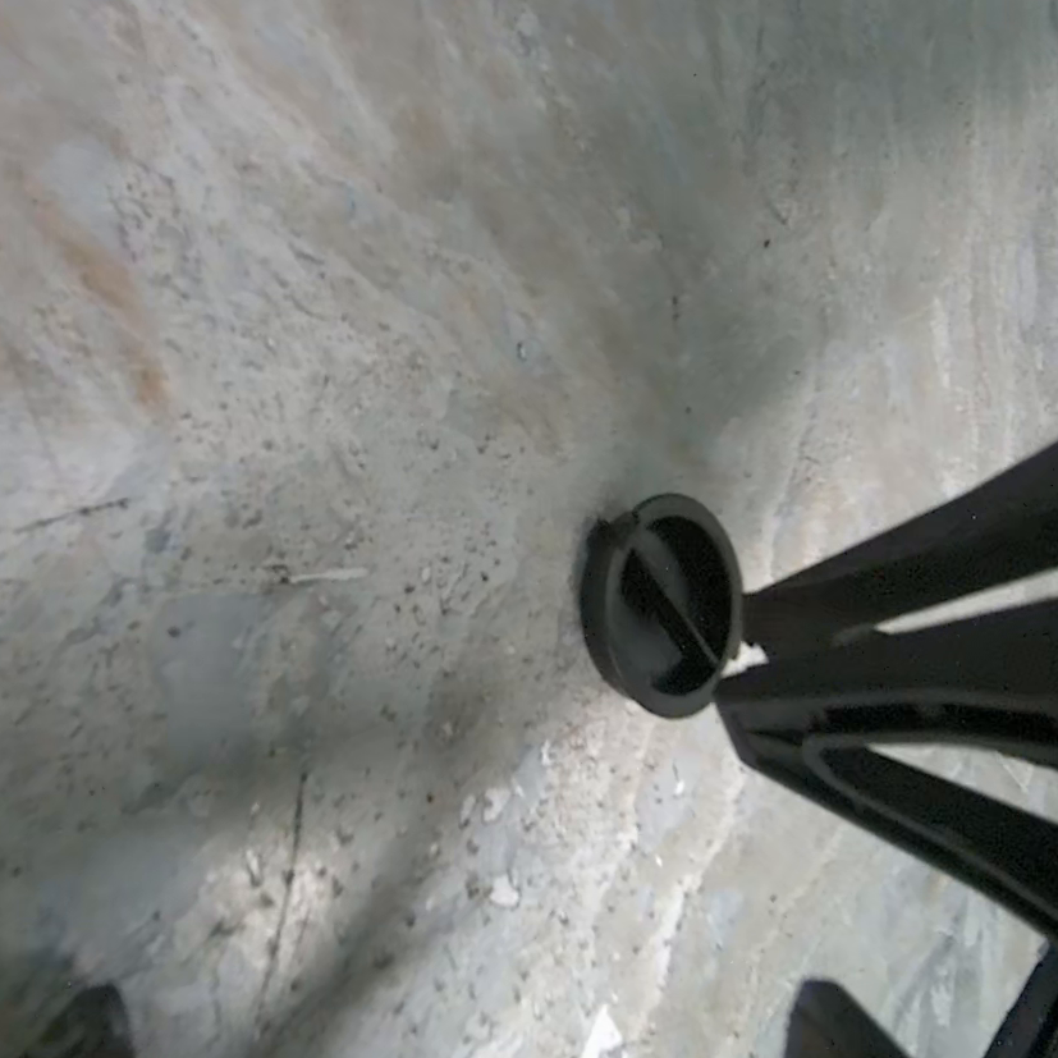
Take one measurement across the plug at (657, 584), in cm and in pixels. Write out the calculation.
Actual size ~ 3.5 cm
Edges: (645, 501), (677, 717)
Apparent size = sqrt((677 - 645)**2 + (717 - 501)**2) = 218 px
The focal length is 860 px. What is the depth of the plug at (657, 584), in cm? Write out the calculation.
Depth = focal length * actual size / apparent size = 860 * 3.5 / 218 = 13.8 cm
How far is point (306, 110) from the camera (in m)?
0.125
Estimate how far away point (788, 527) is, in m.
0.184
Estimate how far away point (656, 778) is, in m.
0.155
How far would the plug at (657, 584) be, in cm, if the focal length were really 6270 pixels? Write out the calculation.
Depth = focal length * actual size / apparent size = 6270 * 3.5 / 218 = 100.7 cm
